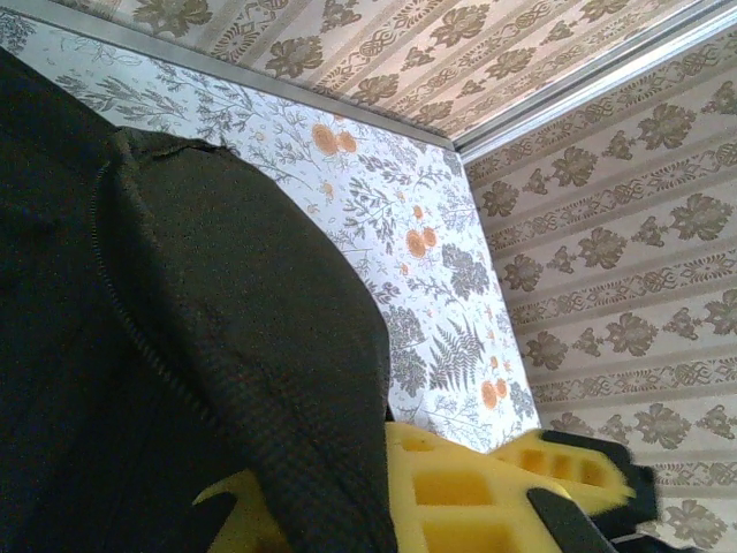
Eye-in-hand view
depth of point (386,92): 622 millimetres
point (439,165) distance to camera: 726 millimetres
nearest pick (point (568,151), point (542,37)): point (542,37)
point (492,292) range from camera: 734 millimetres
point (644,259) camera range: 673 millimetres
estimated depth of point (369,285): 514 millimetres
